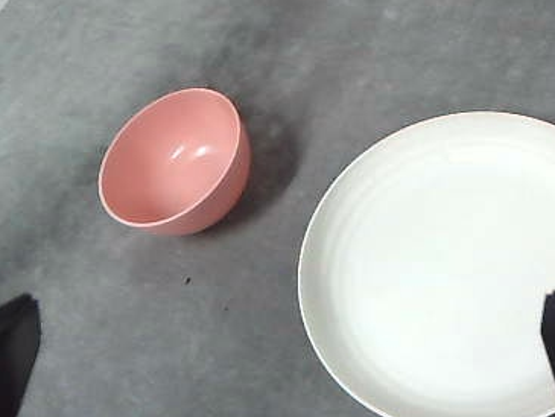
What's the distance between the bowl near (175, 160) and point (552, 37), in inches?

11.7 inches

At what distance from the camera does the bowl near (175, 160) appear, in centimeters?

Approximately 54.8 centimeters.

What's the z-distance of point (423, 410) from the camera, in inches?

15.0 inches or so.

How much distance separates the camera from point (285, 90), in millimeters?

I'd say 557 millimeters.

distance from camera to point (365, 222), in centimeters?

Its depth is about 45.4 centimeters.

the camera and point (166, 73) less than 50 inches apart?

Yes

